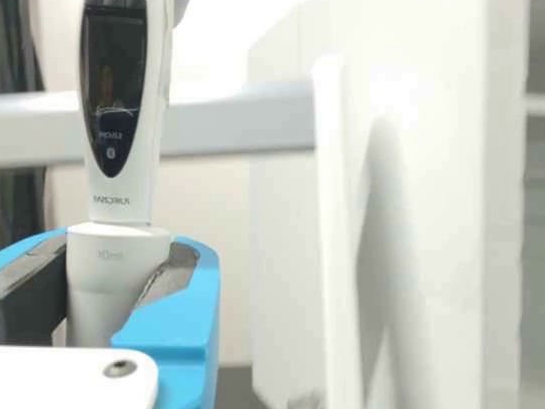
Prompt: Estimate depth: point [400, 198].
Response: approx. 0.307m

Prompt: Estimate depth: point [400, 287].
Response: approx. 0.311m

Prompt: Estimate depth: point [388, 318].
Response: approx. 0.325m

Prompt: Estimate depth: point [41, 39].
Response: approx. 1.166m

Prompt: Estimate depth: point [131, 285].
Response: approx. 0.111m

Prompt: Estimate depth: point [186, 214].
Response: approx. 1.106m

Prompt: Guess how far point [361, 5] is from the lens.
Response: approx. 0.333m

